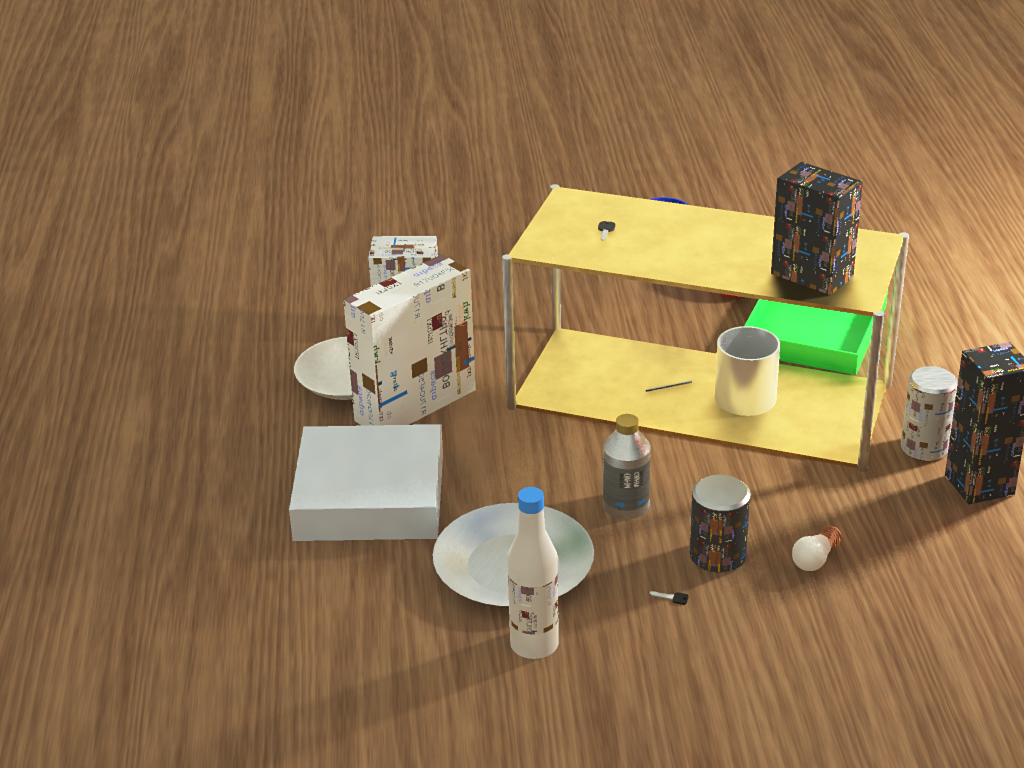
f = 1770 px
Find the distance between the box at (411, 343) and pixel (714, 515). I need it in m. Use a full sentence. In the real scene, the box at (411, 343) and pixel (714, 515) are separated by 0.54 m, point to point.
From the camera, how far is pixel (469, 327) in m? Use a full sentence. Measured from the camera, pixel (469, 327) is 2.59 m away.
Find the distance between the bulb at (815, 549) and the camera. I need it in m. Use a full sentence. Judging by eye, the bulb at (815, 549) is 2.27 m from the camera.
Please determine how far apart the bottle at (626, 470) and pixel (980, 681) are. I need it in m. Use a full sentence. The segment joining the bottle at (626, 470) and pixel (980, 681) has a length of 0.53 m.
